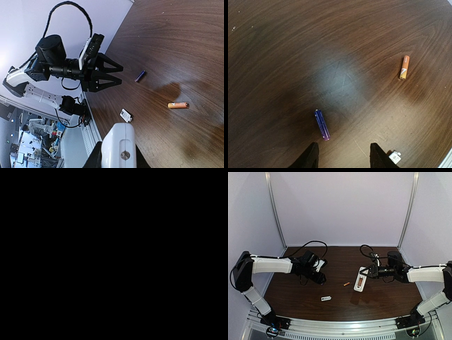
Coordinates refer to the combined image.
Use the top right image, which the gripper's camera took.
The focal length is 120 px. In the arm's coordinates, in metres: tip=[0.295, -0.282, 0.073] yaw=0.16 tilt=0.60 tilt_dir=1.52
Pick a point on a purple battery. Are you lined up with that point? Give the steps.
Purple battery: pixel (322, 124)
Where the gripper would land if it went straight down: (337, 132)
Error right in the image ≈ -0.021 m
Error up in the image ≈ 0.013 m
Image right, in the arm's axes = (cos(yaw), sin(yaw)) = (cos(0.16), sin(0.16)) = (0.987, 0.159)
Image up, in the arm's axes = (-sin(yaw), cos(yaw)) = (-0.159, 0.987)
Move = error right · image right + error up · image up = -0.021 · (0.987, 0.159) + 0.013 · (-0.159, 0.987) = (-0.023, 0.009) m
Target = tip + move = (0.295, -0.282) + (-0.023, 0.009) = (0.272, -0.273) m
Length of the move = √((-0.023)² + 0.009²) = 0.025 m
Lined up (within 0.02 m)? 0.025 ≥ 0.02, so no
